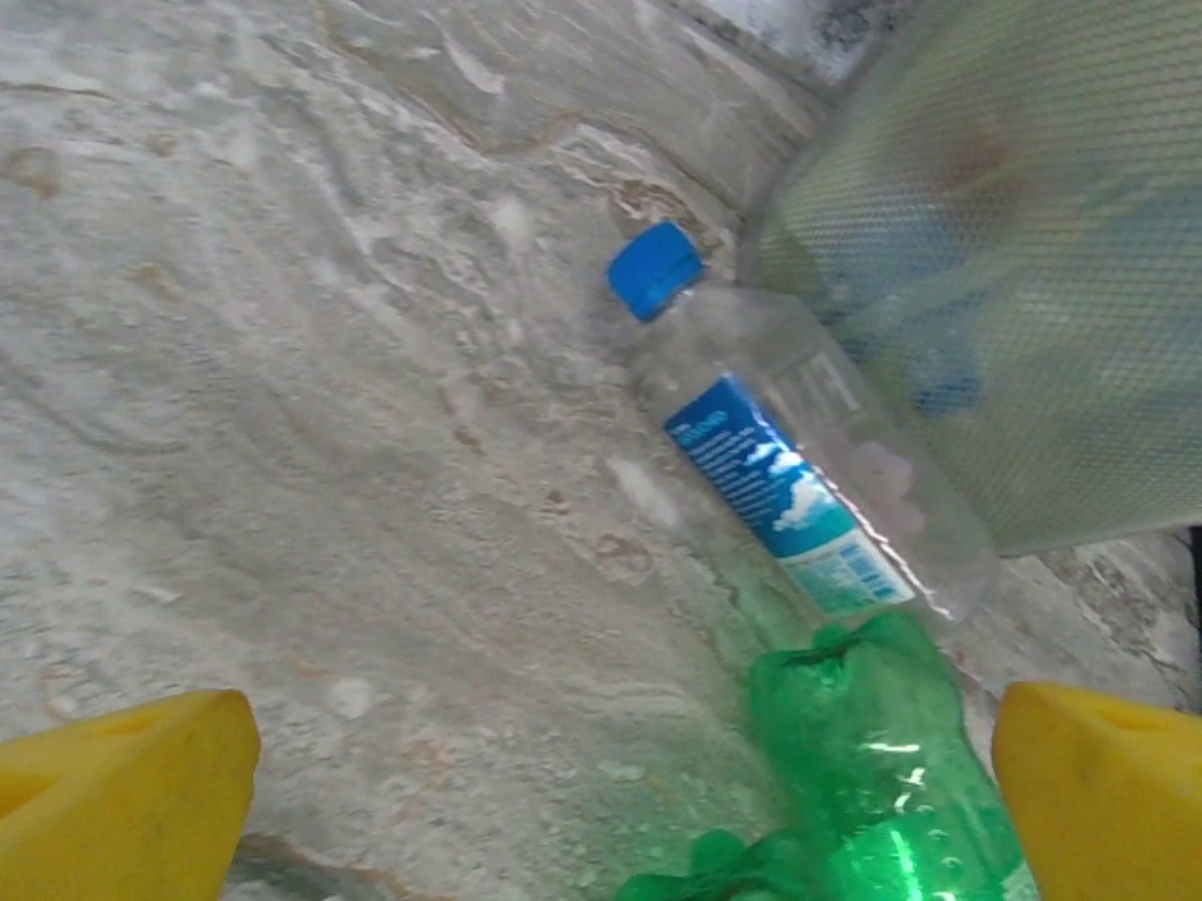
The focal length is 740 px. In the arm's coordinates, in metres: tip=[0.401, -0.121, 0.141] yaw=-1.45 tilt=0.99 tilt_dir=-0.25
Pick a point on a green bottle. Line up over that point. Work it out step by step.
Green bottle: pixel (857, 714)
Spot straight below the gripper: (392, 764)
Gap right in the image ≈ 0.118 m
Gap up in the image ≈ 0.014 m
Image right, in the arm's axes = (cos(yaw), sin(yaw)) = (cos(-1.45), sin(-1.45)) = (0.121, -0.993)
Image up, in the arm's axes = (-sin(yaw), cos(yaw)) = (0.993, 0.121)
Move = gap right × image right + gap up × image up = 0.118 × (0.121, -0.993) + 0.014 × (0.993, 0.121) = (0.028, -0.115) m
Goal = tip + move = (0.401, -0.121) + (0.028, -0.115) = (0.429, -0.236) m
Length of the move = √(0.028² + (-0.115)²) = 0.118 m
Lined up before moving (within 0.02 m)? 0.118 ≥ 0.02, so no
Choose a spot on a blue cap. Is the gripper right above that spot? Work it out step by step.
Blue cap: pixel (658, 263)
Spot straight below the gripper: (392, 764)
Gap right in the image ≈ 0.057 m
Gap up in the image ≈ 0.151 m
Image right, in the arm's axes = (cos(yaw), sin(yaw)) = (cos(-1.45), sin(-1.45)) = (0.121, -0.993)
Image up, in the arm's axes = (-sin(yaw), cos(yaw)) = (0.993, 0.121)
Move = gap right × image right + gap up × image up = 0.057 × (0.121, -0.993) + 0.151 × (0.993, 0.121) = (0.157, -0.038) m
Goal = tip + move = (0.401, -0.121) + (0.157, -0.038) = (0.558, -0.159) m
Length of the move = √(0.157² + (-0.038)²) = 0.162 m
Lined up (within 0.02 m)? 0.162 ≥ 0.02, so no
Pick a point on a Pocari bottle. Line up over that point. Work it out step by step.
Pocari bottle: pixel (757, 395)
Spot straight below the gripper: (392, 764)
Gap right in the image ≈ 0.084 m
Gap up in the image ≈ 0.105 m
Image right, in the arm's axes = (cos(yaw), sin(yaw)) = (cos(-1.45), sin(-1.45)) = (0.121, -0.993)
Image up, in the arm's axes = (-sin(yaw), cos(yaw)) = (0.993, 0.121)
Move = gap right × image right + gap up × image up = 0.084 × (0.121, -0.993) + 0.105 × (0.993, 0.121) = (0.114, -0.071) m
Goal = tip + move = (0.401, -0.121) + (0.114, -0.071) = (0.515, -0.192) m
Length of the move = √(0.114² + (-0.071)²) = 0.134 m
Lined up before moving (within 0.02 m)? 0.134 ≥ 0.02, so no
